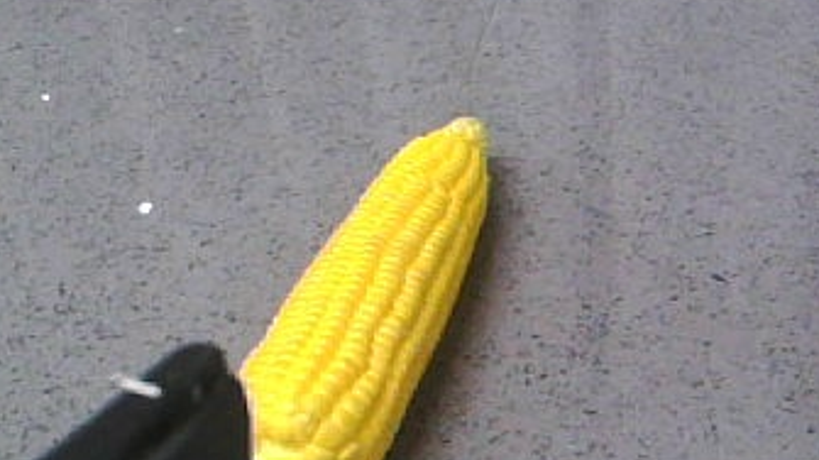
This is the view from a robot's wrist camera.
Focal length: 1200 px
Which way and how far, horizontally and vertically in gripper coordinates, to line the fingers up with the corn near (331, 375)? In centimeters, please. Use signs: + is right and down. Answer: [-7.3, 12.5]
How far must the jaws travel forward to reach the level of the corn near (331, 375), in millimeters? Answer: 195
